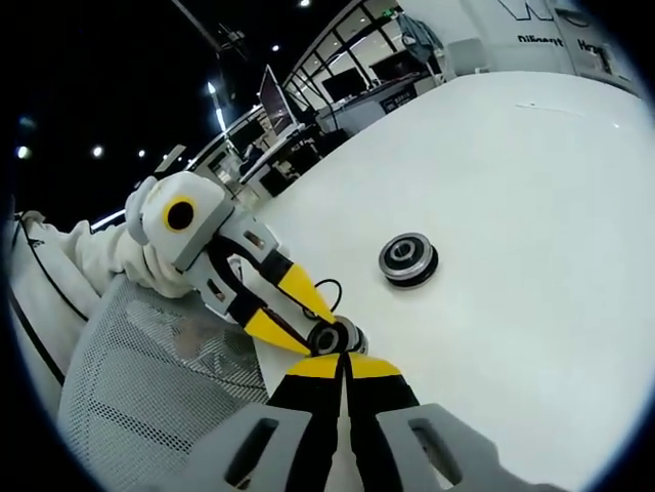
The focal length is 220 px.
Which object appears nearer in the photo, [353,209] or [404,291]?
[404,291]

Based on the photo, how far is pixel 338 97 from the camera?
2108mm

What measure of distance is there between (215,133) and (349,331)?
5829 mm

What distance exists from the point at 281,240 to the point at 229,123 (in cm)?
550.8

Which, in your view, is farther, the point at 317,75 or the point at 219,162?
the point at 219,162

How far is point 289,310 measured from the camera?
0.703 feet

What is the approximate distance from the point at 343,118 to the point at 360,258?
7.733 ft

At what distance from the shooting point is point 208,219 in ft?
0.419

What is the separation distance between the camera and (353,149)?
1.621ft

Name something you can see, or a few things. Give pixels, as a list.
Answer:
- thin loose black ring [324,290]

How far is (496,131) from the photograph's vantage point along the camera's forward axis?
0.718ft

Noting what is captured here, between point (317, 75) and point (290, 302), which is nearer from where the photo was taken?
point (290, 302)

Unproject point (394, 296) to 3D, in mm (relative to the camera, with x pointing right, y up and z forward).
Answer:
(43, -33, 156)

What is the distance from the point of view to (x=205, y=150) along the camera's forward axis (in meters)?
4.257

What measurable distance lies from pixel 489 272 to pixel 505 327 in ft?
0.138

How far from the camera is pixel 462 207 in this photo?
17.4 centimetres

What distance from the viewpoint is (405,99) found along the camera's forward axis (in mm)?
1669

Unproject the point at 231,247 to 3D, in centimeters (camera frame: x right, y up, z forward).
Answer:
(-8.6, 0.4, 16.3)
